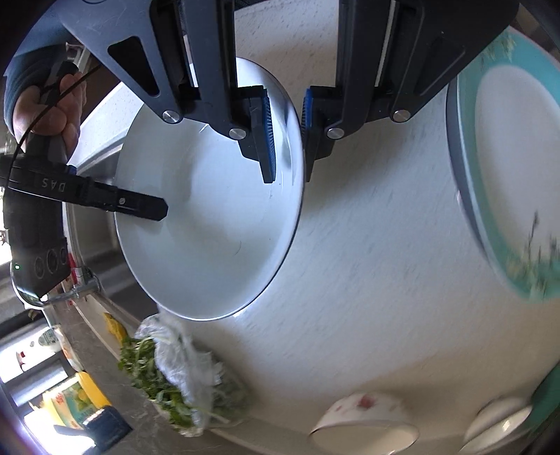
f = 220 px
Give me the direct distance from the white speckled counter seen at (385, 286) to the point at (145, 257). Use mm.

It's about 182 mm.

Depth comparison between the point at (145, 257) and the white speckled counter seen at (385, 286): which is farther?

The white speckled counter seen at (385, 286) lies farther out.

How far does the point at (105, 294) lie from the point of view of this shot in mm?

I'd estimate 477 mm.

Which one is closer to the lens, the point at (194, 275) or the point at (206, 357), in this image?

The point at (194, 275) is nearer the lens.

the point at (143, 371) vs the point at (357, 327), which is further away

Looks like the point at (143, 371).

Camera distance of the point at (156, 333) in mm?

It's roughly 233 mm from the lens.

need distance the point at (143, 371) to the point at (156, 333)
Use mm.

It's about 70 mm.

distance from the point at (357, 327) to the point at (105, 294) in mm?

roughly 704 mm

